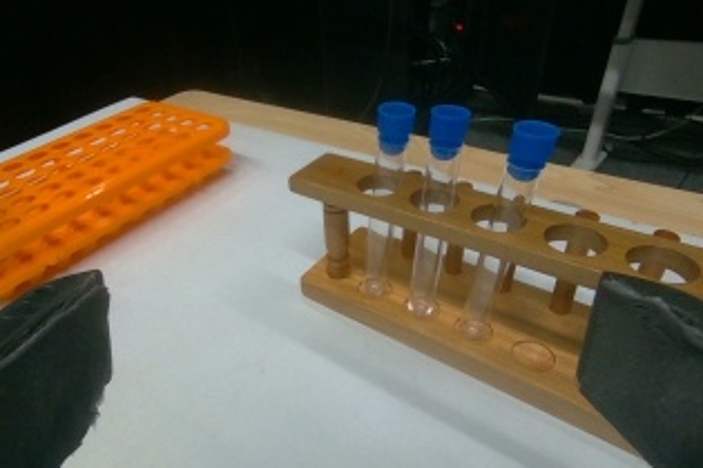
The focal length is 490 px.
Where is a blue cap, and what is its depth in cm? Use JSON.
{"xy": [393, 112], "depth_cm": 21.3}
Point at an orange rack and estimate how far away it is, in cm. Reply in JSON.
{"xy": [65, 195], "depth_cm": 35.7}
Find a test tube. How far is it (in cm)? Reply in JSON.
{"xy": [449, 117], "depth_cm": 20.0}
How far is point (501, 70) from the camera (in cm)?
175.1
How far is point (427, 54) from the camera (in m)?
1.747
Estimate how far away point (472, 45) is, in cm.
189.9
